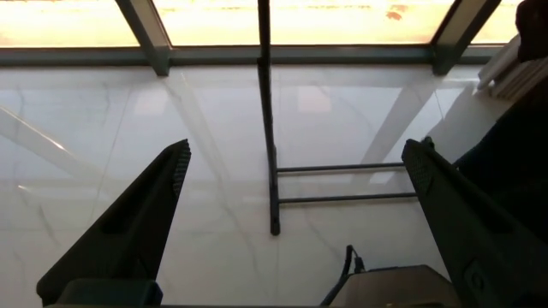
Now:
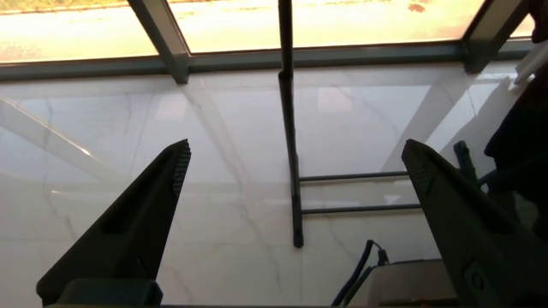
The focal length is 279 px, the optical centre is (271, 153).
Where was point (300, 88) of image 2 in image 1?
[280, 84]
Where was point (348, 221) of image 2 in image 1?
[323, 211]
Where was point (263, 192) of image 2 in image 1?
[242, 184]
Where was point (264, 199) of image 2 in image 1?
[243, 190]
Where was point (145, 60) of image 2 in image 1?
[126, 51]
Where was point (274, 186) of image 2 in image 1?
[252, 176]
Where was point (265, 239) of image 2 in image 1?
[243, 228]
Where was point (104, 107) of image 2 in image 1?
[80, 97]
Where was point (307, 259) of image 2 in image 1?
[284, 246]
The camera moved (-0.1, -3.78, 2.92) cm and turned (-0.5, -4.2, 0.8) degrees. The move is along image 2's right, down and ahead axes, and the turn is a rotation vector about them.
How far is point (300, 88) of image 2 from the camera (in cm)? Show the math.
In image 1: (280, 84)
Lens distortion: small
Without the rotation = (280, 84) rotated by (0.5, 4.2, -0.8) degrees = (300, 81)
Parallax in y = 81 - 88 = -7 px, too small to triangulate
Depth by eye ≈ 113.1 cm
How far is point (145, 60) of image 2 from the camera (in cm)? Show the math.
In image 1: (126, 51)
Lens distortion: small
Without the rotation = (126, 51) rotated by (0.5, 4.2, -0.8) degrees = (149, 54)
Parallax in y = 54 - 60 = -6 px, too small to triangulate
Depth by eye ≈ 119.2 cm
